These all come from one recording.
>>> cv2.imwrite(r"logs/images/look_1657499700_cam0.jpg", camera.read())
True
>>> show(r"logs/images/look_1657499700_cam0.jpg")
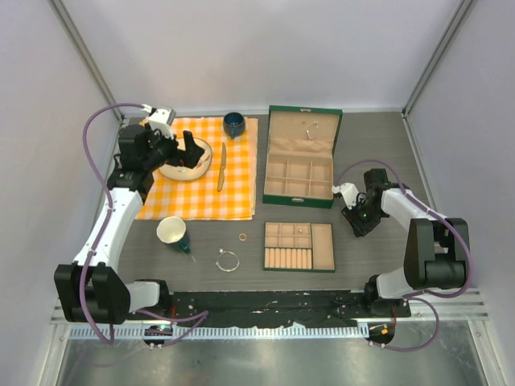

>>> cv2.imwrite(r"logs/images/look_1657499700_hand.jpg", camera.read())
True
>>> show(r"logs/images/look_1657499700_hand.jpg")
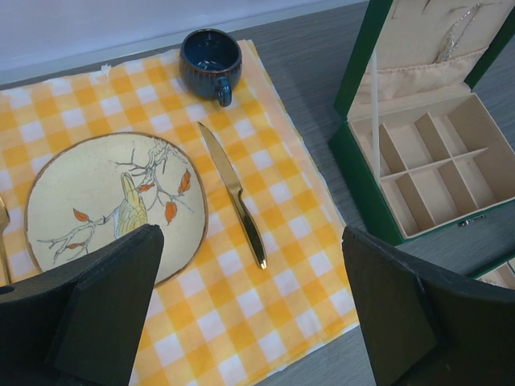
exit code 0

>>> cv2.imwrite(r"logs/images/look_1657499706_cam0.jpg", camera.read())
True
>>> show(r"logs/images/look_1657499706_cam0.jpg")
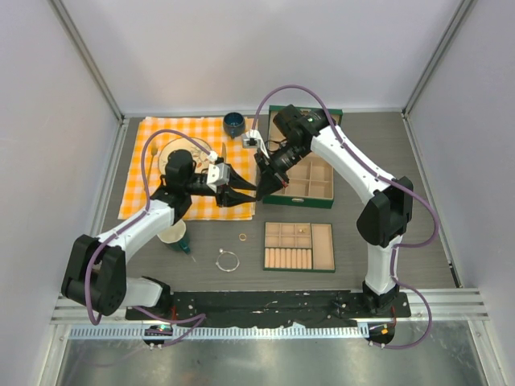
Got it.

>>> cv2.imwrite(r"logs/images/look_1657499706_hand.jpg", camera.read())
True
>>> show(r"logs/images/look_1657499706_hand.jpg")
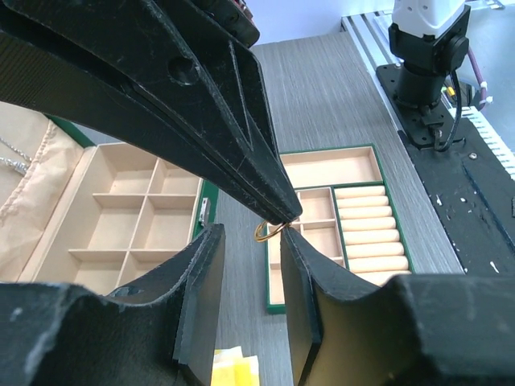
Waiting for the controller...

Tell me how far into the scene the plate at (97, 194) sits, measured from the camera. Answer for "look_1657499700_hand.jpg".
14.6 inches from the camera.
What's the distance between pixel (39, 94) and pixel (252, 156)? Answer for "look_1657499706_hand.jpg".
The distance is about 2.7 inches.
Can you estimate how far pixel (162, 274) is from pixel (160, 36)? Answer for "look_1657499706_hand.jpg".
That's roughly 2.6 inches.
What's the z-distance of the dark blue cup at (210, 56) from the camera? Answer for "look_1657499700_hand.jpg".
Roughly 17.7 inches from the viewpoint.
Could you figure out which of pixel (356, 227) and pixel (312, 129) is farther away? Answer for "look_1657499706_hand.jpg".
Pixel (312, 129) is the farther one.
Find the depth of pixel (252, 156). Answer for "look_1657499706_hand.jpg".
The camera is 4.8 inches from pixel (252, 156).
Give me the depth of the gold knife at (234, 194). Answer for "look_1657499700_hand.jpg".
It's 16.0 inches away.
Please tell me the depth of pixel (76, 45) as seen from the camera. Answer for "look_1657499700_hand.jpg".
Somewhere near 17.7 inches.
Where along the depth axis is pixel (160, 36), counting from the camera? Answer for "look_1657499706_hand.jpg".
It's about 3.4 inches away.
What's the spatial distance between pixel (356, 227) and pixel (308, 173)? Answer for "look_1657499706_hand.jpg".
About 4.3 inches, straight-line.
